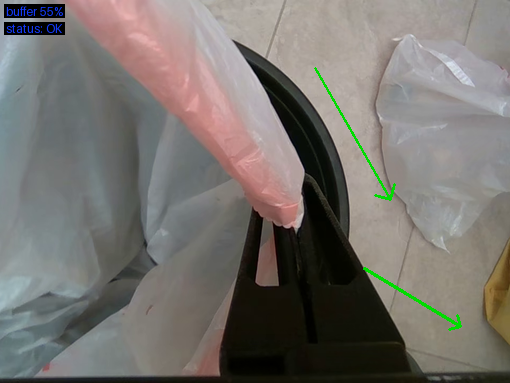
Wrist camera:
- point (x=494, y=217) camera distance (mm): 557
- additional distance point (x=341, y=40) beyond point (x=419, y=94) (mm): 73
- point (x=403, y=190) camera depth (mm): 499
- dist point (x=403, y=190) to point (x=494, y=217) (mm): 195
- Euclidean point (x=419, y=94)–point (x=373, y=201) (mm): 164
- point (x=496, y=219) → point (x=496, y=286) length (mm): 108
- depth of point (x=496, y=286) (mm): 541
